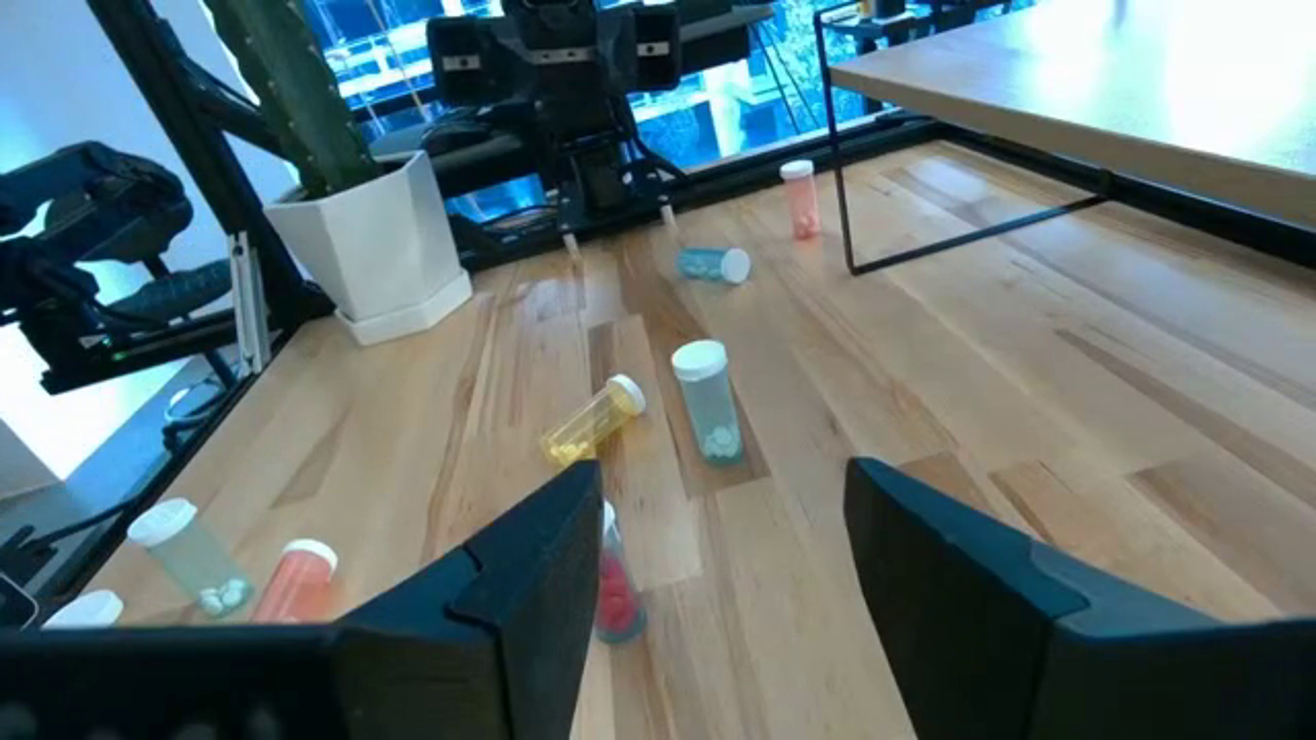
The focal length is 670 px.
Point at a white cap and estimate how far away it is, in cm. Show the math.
Location: (702, 358)
Edges: (672, 367), (726, 353)
Apparent size = √((726 − 672)² + (367 − 353)²) = 56 px
Actual size ≈ 2.7 cm
Depth = focal length × actual size / apparent size = 670 × 2.7 / 56 = 32.3 cm
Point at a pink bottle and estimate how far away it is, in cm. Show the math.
Location: (796, 171)
Edges: (795, 161), (804, 238)
Apparent size = √((804 − 795)² + (238 − 161)²) = 78 px
Actual size ≈ 6.9 cm
Depth = focal length × actual size / apparent size = 670 × 6.9 / 78 = 59.3 cm
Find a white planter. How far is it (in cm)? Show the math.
Location: (367, 235)
Edges: (349, 192), (400, 336)
Apparent size = √((400 − 349)² + (336 − 192)²) = 153 px
Actual size ≈ 13.1 cm
Depth = focal length × actual size / apparent size = 670 × 13.1 / 153 = 57.4 cm
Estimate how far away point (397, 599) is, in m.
0.06
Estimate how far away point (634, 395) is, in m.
0.39
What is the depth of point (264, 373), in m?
0.61
